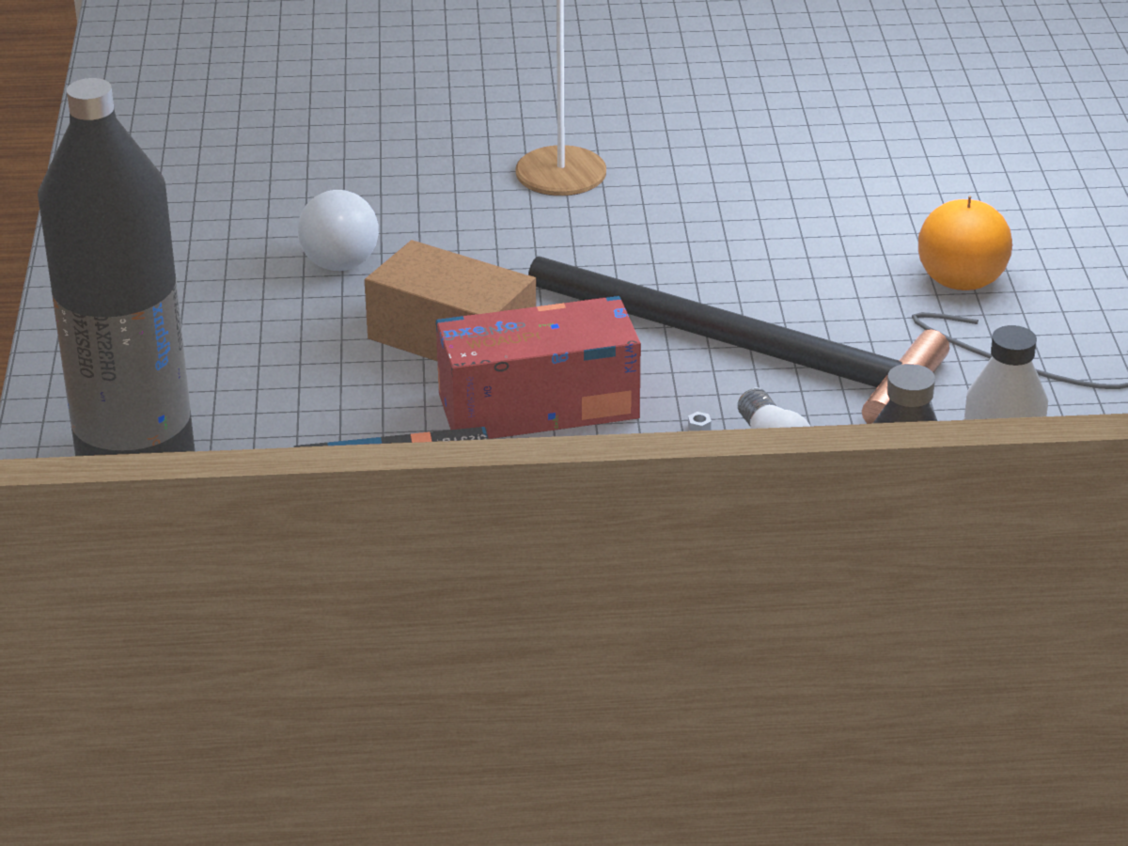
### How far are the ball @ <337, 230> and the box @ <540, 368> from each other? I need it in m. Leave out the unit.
0.27

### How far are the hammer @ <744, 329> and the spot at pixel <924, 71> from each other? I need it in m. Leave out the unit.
0.51

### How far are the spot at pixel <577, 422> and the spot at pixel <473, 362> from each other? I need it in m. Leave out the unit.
0.10

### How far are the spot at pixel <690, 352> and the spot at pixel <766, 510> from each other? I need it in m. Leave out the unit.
0.86

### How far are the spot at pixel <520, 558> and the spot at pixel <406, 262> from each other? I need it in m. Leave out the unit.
0.88

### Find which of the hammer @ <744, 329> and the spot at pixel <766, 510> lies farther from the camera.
hammer @ <744, 329>

